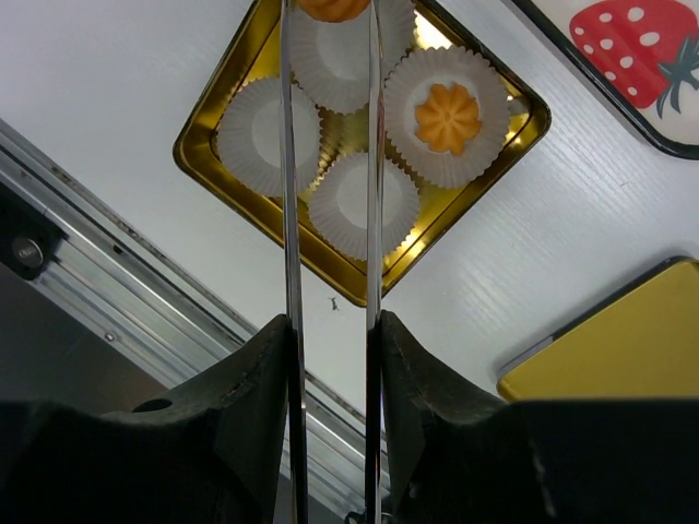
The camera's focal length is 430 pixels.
1. Am I, at my fingertips, closer than 50 cm to the strawberry tray at (x=635, y=46)?
Yes.
